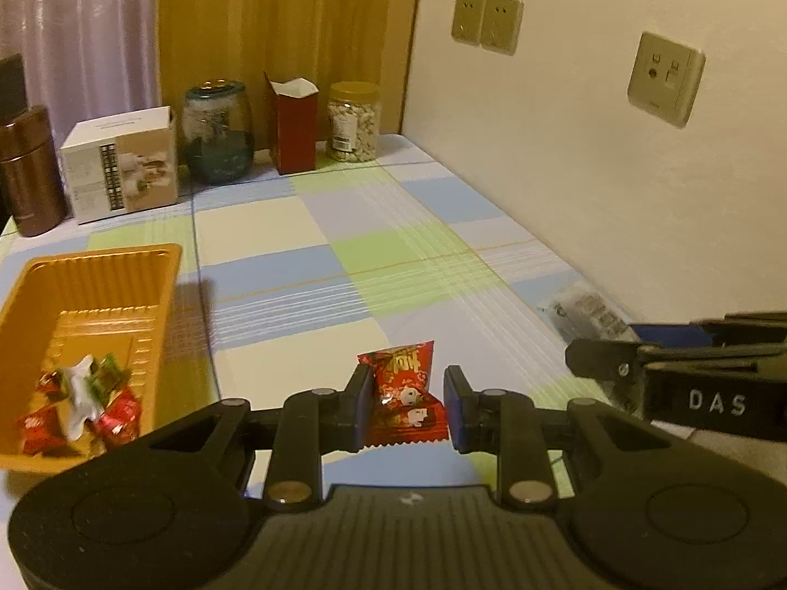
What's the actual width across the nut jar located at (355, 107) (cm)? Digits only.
9.1

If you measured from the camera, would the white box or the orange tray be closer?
orange tray

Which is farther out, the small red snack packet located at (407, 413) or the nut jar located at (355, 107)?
nut jar

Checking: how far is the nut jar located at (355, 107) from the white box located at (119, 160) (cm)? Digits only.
41.3

